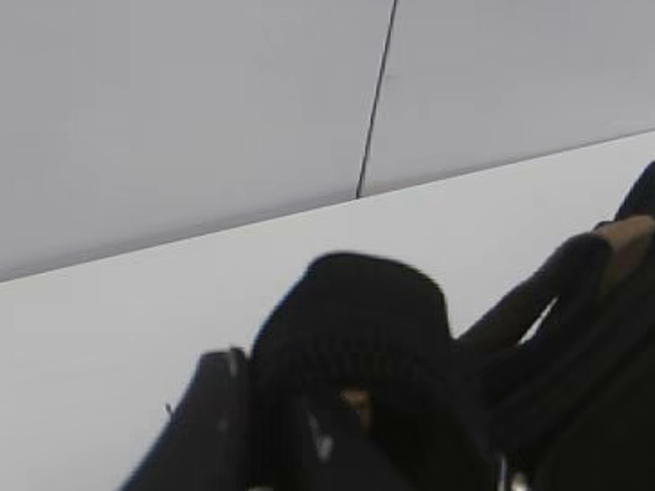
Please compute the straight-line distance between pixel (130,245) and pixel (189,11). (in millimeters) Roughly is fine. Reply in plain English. Straight line: 160 millimeters.
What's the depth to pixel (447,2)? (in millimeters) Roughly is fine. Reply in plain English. Maybe 612 millimeters.
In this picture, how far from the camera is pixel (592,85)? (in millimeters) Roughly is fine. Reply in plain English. 754 millimeters, roughly.
